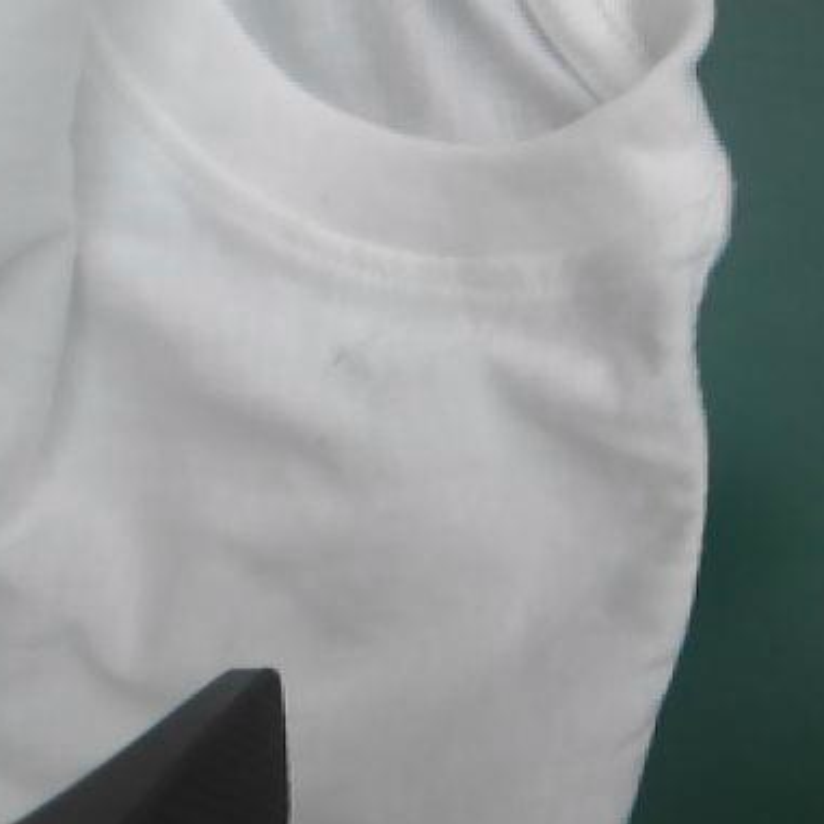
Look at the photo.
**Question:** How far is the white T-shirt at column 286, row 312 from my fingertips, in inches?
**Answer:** 3.8

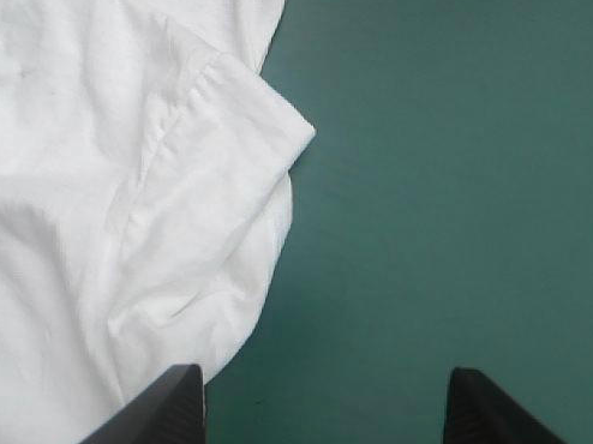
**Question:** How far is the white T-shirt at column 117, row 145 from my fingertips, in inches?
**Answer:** 8.7

